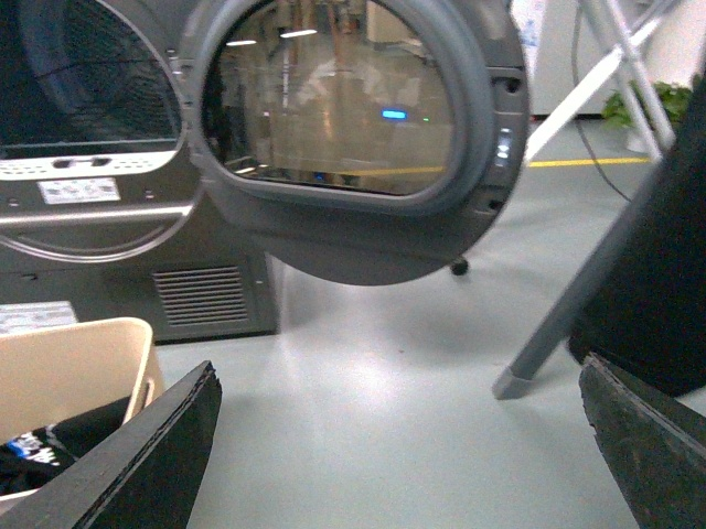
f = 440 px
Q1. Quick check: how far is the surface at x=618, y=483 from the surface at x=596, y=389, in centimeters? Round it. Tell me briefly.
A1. Around 2 centimetres.

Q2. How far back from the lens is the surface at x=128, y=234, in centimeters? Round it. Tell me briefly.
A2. That's 78 centimetres.

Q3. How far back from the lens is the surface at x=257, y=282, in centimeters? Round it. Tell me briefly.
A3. Looks like 86 centimetres.

